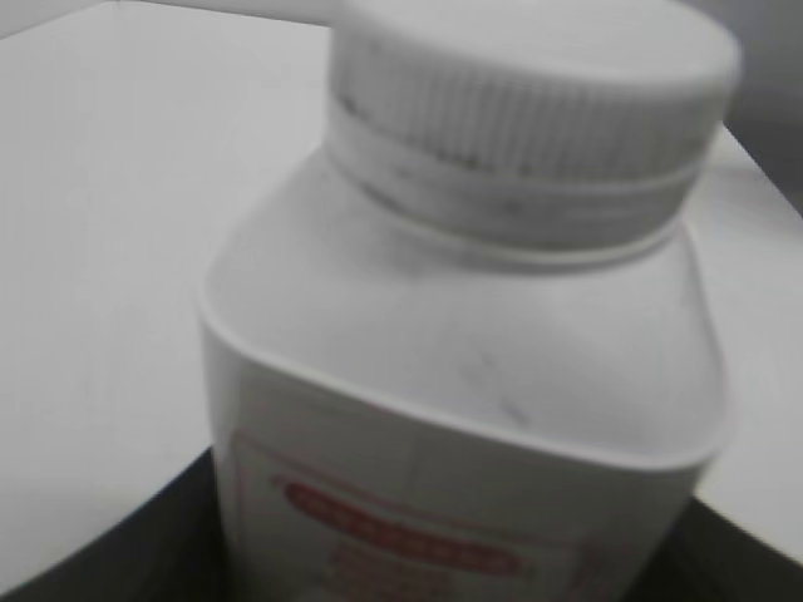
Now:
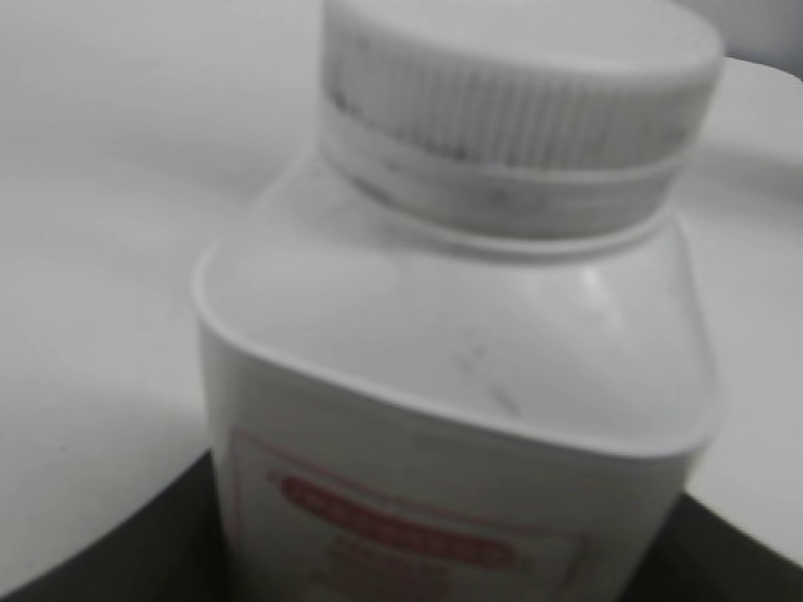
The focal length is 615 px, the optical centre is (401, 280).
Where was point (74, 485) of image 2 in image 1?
[49, 534]
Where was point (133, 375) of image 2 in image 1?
[91, 431]
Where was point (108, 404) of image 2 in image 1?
[71, 460]
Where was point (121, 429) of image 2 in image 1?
[85, 480]
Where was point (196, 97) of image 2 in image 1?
[126, 160]
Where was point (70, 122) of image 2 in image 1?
[8, 199]
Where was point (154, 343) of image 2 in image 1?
[108, 400]
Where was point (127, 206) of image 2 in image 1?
[70, 275]
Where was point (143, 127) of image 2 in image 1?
[78, 196]
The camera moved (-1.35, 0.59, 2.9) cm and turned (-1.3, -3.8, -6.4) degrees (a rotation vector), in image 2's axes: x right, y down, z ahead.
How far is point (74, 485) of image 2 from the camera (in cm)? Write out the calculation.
In image 1: (49, 534)
Lens distortion: small
Without the rotation = (49, 534) rotated by (1.3, 3.8, 6.4) degrees = (80, 472)
Parallax in y = 472 - 485 = -13 px
Pixels from centre = 472 - 280 = 192 px
Depth = (focal length · move down - pixels from centre · move ahead) / parallax = (615 · 0.59 - 192 · 2.9) / (-13) = (362.85 - 556.8) / (-13) = -193.95 / (-13) = 14.9 cm
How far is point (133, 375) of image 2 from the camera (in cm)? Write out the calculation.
In image 1: (91, 431)
Lens distortion: small
Without the rotation = (91, 431) rotated by (1.3, 3.8, 6.4) degrees = (128, 380)
Parallax in x = 128 - 133 = -5 px, too small to triangulate
Depth ≈ 16.8 cm
